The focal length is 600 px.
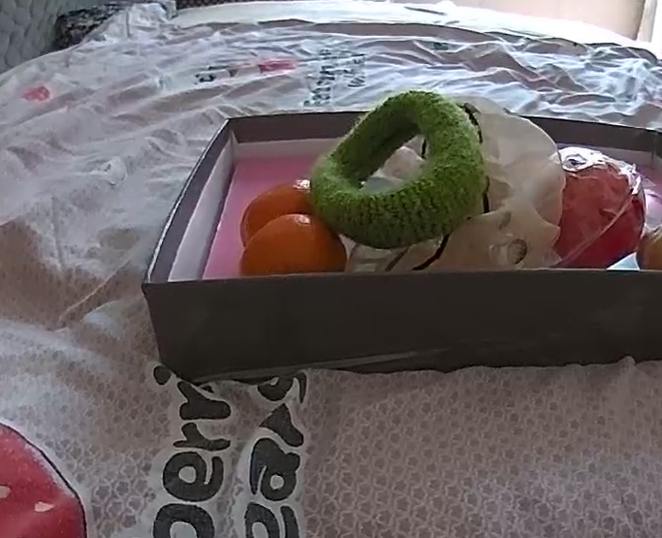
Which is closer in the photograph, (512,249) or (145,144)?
(512,249)

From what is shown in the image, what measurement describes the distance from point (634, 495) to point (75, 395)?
0.167m

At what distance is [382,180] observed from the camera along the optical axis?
0.239 metres

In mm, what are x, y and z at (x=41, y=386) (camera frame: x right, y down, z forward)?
(-95, 34, 177)

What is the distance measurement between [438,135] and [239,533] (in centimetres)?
14.2

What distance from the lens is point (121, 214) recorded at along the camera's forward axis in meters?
0.310

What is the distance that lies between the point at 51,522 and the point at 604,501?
14.1 centimetres

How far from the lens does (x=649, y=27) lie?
2598 mm

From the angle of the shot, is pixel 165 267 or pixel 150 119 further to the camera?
pixel 150 119

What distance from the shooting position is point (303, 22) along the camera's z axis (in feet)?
3.096

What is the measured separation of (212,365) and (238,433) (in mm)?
33

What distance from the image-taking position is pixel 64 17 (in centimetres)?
120.1

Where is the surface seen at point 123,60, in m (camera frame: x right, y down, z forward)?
(-0.261, -0.272, 0.697)

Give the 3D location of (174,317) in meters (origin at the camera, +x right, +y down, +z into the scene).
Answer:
(-0.048, 0.014, 0.181)

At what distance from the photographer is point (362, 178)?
0.239 metres

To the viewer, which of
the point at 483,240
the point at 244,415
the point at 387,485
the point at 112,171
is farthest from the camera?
the point at 112,171

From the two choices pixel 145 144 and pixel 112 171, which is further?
pixel 145 144

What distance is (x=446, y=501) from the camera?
0.451 feet

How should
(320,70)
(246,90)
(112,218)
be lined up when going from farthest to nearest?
(320,70) → (246,90) → (112,218)

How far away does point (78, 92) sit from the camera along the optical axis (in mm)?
562

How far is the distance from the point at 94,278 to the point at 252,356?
0.108 meters

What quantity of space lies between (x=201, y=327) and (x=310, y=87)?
41.8cm

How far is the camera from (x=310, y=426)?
162mm
